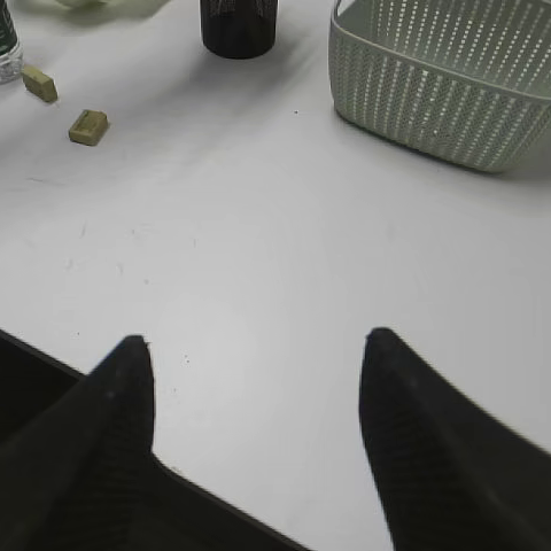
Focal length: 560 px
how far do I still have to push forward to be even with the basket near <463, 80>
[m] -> 0.330 m
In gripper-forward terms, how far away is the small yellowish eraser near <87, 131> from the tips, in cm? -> 38.4 cm
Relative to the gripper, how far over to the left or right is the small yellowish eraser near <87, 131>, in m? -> left 0.139 m
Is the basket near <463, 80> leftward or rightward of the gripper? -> right
